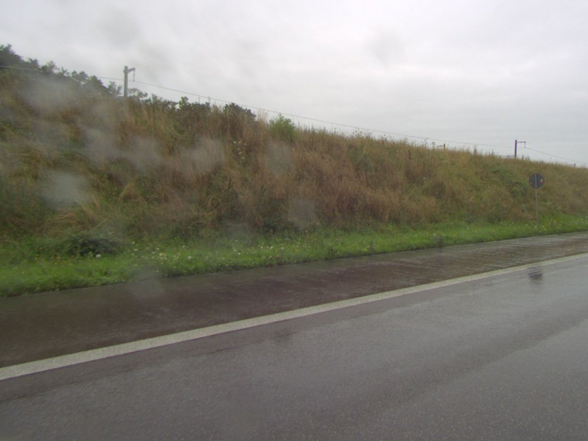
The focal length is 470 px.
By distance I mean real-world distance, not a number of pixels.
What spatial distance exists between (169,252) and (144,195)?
12.8 ft

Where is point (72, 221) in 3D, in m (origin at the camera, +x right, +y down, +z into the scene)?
(-5.19, 0.01, 11.23)

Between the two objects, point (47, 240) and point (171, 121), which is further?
point (171, 121)

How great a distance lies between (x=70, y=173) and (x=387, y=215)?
36.0 ft

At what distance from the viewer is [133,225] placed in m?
12.0

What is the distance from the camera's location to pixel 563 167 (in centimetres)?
3928

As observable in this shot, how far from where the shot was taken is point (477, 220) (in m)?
21.8

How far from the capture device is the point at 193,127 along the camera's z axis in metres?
15.9

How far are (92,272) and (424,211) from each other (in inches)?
565

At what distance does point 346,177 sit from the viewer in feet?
56.8

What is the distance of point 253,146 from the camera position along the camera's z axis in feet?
61.0

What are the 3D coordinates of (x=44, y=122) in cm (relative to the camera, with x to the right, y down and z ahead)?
(-753, -285, 1425)

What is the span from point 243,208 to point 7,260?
21.2 ft

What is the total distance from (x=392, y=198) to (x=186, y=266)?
1122cm

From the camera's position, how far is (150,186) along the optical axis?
13.8 metres

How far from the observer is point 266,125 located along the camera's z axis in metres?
20.6

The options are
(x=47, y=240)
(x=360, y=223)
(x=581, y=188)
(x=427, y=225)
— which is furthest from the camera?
(x=581, y=188)

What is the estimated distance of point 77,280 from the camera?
26.4ft

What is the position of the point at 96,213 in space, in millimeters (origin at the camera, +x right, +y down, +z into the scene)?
(-4886, -176, 11794)

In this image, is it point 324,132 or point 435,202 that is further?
point 324,132

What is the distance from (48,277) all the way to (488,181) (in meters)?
24.9

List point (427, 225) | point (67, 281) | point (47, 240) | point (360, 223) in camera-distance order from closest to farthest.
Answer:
point (67, 281), point (47, 240), point (360, 223), point (427, 225)

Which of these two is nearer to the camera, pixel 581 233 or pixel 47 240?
pixel 47 240
